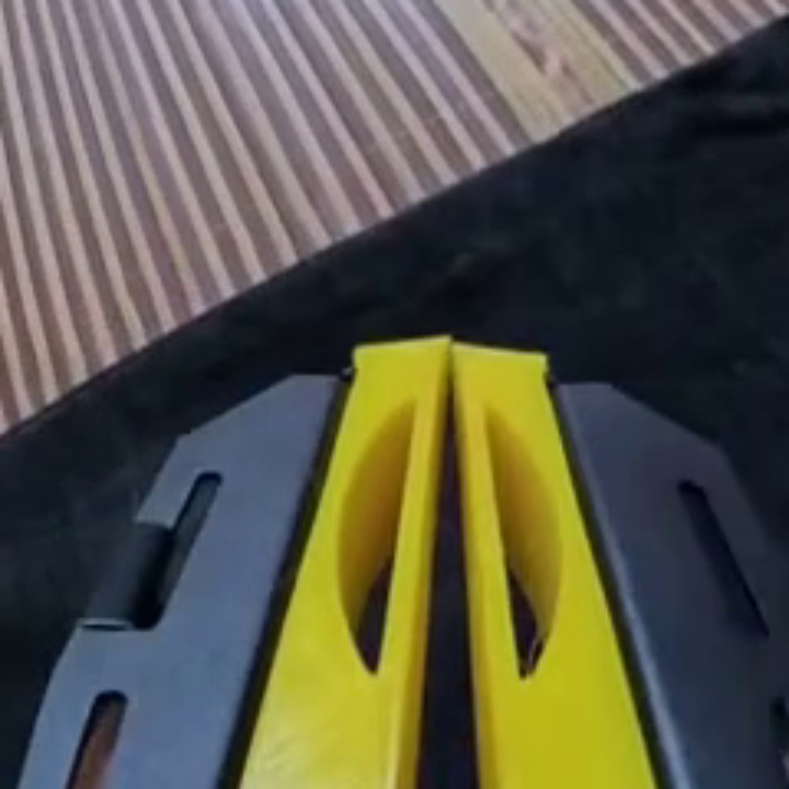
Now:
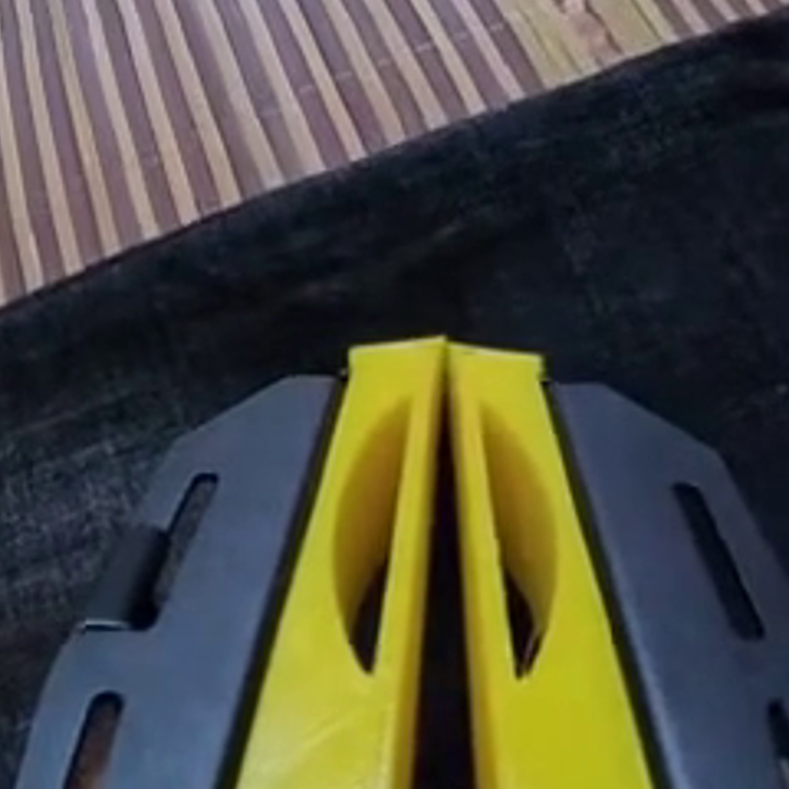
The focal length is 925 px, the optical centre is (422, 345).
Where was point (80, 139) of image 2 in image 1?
[160, 218]
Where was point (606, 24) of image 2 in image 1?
[579, 80]
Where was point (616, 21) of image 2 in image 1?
[587, 76]
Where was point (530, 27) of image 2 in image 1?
[517, 91]
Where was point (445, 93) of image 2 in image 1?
[452, 155]
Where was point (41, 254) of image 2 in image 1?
[141, 318]
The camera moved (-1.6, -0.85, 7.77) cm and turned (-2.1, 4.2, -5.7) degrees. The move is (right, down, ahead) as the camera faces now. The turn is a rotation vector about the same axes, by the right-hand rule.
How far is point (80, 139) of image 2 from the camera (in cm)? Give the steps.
Same point in image 1: (160, 218)
Lens distortion: too large to triangulate
Estimated depth ≈ 35.0 cm
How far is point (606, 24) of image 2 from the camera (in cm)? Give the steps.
Same point in image 1: (579, 80)
Lens distortion: too large to triangulate
Estimated depth ≈ 35.1 cm
